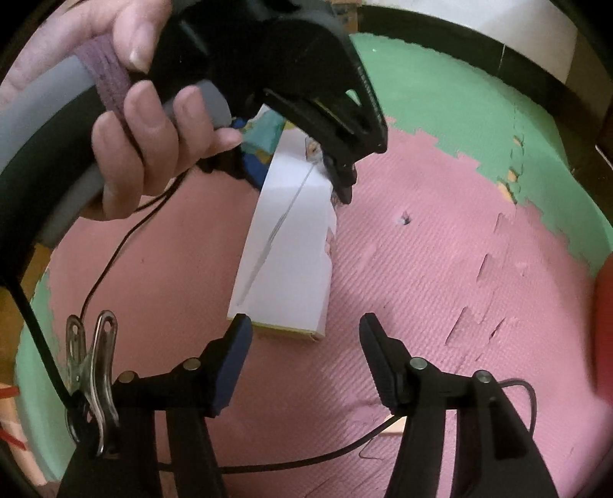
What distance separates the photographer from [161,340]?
0.17 metres

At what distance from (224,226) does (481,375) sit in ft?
0.71

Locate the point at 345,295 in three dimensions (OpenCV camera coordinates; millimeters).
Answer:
(28, 31, 171)

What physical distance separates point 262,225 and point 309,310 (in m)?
0.07

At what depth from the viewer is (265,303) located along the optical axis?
0.13 metres

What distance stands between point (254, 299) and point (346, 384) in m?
0.09

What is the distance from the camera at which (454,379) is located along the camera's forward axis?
0.07 metres

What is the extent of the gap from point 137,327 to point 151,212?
0.431 ft

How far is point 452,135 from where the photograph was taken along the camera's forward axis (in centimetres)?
23.8

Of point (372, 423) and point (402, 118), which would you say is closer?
point (372, 423)

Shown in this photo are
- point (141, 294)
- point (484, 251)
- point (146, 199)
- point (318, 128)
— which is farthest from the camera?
point (146, 199)

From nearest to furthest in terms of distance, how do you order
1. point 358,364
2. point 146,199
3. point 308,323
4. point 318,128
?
point 318,128
point 308,323
point 358,364
point 146,199

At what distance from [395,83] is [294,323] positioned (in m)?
0.41

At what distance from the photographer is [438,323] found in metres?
0.15

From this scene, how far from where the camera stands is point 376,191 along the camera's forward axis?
0.20m

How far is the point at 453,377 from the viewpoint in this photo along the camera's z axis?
6.7 cm

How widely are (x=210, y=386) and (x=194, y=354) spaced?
12.0 cm

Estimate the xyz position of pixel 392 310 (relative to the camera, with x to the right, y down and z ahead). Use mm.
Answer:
(62, 41, 162)

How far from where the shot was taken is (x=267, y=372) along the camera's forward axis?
0.15m

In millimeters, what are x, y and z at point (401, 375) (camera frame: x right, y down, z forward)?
(33, 43, 70)

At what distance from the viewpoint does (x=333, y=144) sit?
0.11 meters
